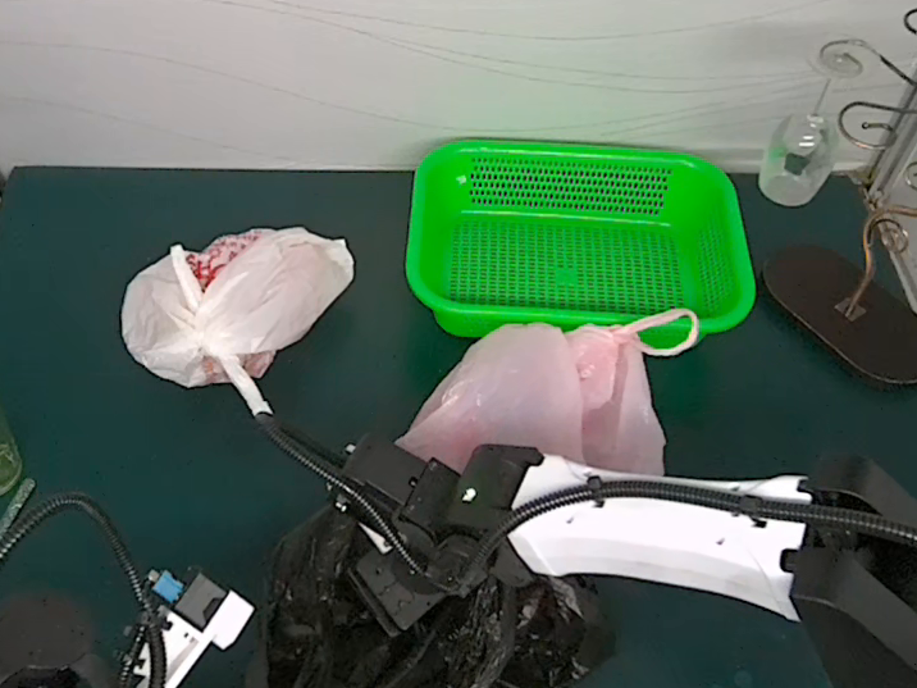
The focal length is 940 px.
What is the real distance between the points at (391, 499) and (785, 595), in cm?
27.1
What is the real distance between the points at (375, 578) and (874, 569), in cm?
37.6
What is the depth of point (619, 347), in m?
0.943
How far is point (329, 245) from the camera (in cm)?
108.1
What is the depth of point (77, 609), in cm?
53.9
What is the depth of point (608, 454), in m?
0.871
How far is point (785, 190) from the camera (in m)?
0.992
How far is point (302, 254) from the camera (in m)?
1.061
